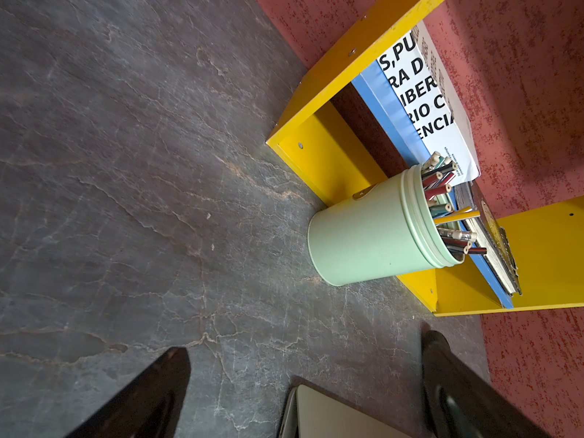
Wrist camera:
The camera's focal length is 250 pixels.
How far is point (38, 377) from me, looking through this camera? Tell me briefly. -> 15.0 cm, roughly.
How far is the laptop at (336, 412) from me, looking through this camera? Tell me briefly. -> 26.8 cm, roughly.
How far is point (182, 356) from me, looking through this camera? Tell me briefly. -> 9.5 cm, roughly.
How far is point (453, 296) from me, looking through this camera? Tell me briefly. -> 52.1 cm, roughly.
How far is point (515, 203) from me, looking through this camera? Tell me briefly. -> 57.8 cm, roughly.
